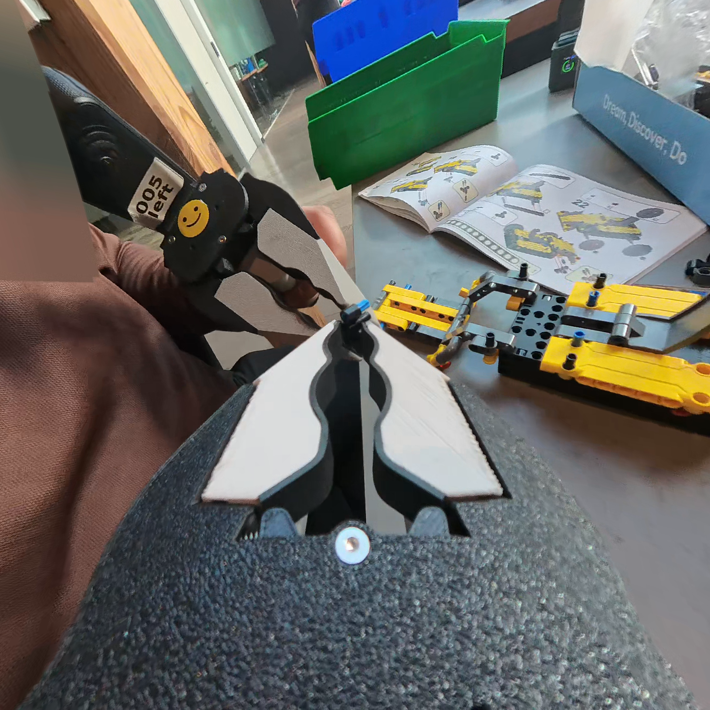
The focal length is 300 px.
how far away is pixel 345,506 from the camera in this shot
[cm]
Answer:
21.6 centimetres.
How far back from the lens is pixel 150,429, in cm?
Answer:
21.3 centimetres.
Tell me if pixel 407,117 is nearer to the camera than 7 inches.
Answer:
No.
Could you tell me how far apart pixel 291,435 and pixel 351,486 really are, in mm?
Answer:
155 millimetres.
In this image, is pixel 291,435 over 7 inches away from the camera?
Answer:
No.
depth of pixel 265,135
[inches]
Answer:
191.6 inches.
